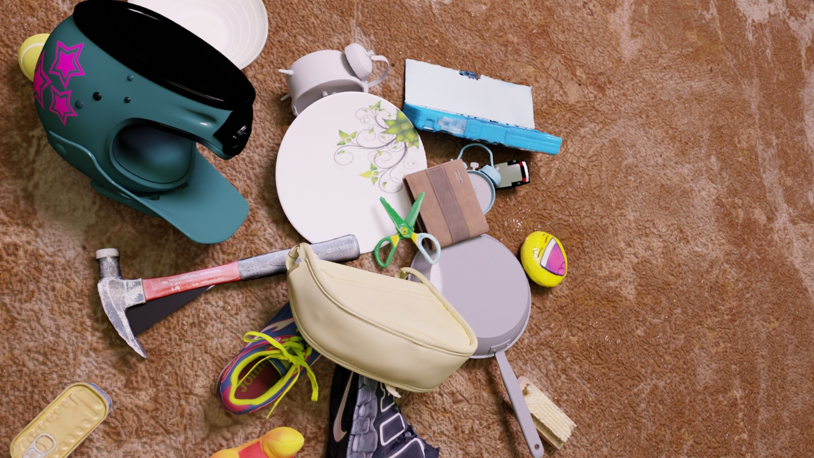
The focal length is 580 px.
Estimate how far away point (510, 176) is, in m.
0.926
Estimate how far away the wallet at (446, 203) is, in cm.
86.1
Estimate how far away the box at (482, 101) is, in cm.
94.5
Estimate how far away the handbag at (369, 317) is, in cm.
73.9
